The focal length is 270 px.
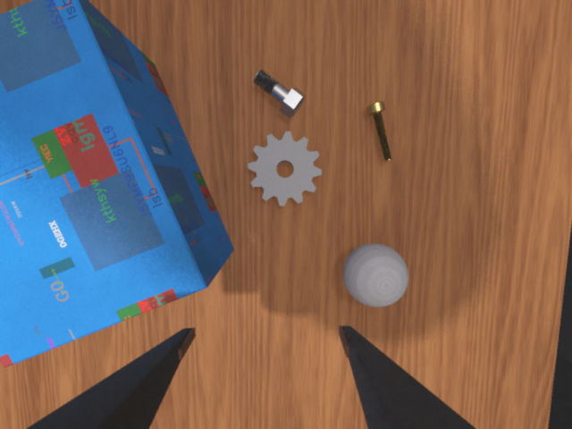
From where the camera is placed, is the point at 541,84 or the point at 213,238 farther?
the point at 541,84

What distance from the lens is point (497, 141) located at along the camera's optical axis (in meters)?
0.189

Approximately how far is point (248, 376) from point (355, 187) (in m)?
0.159

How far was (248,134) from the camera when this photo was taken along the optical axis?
0.606 feet

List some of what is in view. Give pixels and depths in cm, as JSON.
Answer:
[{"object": "ball", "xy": [375, 274], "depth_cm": 15.7}, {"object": "gear", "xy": [288, 155], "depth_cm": 17.8}, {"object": "box", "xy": [91, 183], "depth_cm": 11.4}, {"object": "bolt", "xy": [281, 93], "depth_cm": 17.0}]

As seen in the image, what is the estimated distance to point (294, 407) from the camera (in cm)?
20.7

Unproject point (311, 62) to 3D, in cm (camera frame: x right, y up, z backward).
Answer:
(1.7, 10.0, -18.1)

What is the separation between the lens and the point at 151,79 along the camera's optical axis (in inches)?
6.23

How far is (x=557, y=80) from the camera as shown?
0.607ft

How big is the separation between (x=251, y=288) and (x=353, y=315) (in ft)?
0.252

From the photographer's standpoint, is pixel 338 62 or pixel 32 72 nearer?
pixel 32 72

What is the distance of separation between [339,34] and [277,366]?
0.235 meters

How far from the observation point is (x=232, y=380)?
0.203m

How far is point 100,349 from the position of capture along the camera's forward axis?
19.9cm

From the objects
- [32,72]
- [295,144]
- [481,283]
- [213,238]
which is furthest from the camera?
[481,283]

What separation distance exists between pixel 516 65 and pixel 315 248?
0.597 feet

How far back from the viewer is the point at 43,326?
12.0cm

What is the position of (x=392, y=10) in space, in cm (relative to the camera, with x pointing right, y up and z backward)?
(6.9, 13.3, -17.8)
